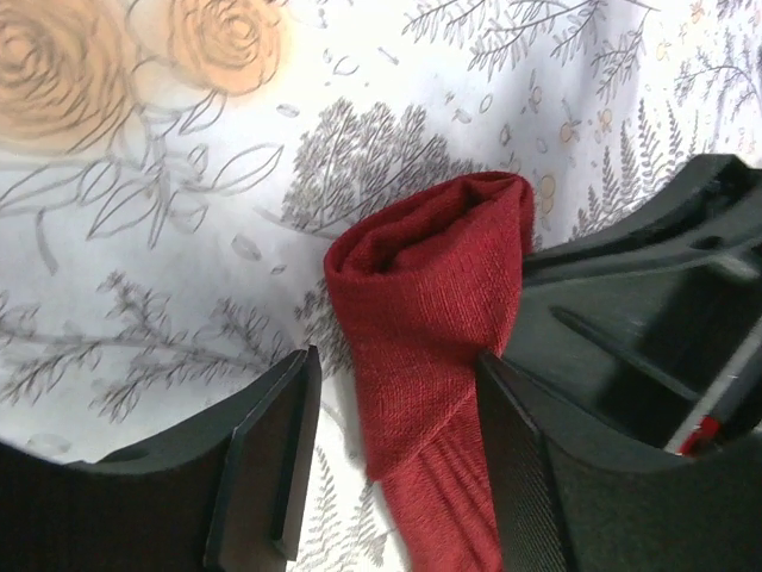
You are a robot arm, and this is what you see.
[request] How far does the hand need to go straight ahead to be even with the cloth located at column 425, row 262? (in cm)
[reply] Around 1.3cm
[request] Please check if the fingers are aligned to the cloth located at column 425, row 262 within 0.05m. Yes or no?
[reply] Yes
